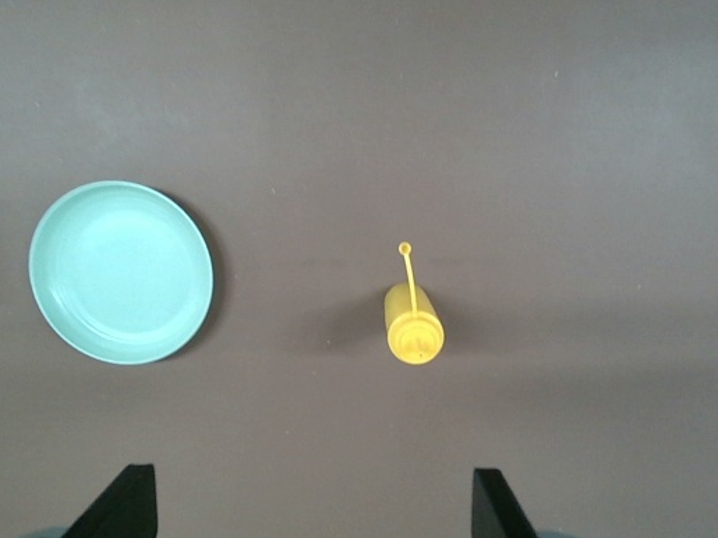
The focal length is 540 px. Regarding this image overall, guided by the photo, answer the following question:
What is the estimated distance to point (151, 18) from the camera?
556mm

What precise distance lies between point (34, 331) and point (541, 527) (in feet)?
2.094

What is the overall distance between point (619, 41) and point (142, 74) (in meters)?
0.491

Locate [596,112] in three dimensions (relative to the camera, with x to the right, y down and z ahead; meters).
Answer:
(0.245, -0.162, 0.561)

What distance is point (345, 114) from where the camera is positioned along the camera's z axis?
56.6cm

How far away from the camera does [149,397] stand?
0.620 metres

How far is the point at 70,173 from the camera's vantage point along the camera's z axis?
583mm

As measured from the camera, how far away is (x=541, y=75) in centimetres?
55.6

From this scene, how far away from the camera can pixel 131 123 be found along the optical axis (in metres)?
0.573

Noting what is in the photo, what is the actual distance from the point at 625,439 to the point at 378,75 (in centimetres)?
49.2

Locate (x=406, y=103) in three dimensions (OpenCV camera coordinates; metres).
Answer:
(0.049, -0.171, 0.563)

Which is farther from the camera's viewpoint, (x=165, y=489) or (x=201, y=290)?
(x=165, y=489)

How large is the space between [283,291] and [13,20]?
1.307 feet

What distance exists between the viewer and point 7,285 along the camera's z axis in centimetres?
60.4

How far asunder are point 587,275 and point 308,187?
316 mm

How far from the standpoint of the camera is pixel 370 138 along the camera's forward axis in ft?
1.868

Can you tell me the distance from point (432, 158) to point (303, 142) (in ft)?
0.450

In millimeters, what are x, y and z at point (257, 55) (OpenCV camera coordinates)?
(-105, -220, 559)

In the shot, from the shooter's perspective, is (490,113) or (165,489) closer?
(490,113)

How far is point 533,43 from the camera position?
1.810ft

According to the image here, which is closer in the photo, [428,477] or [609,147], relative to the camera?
[609,147]
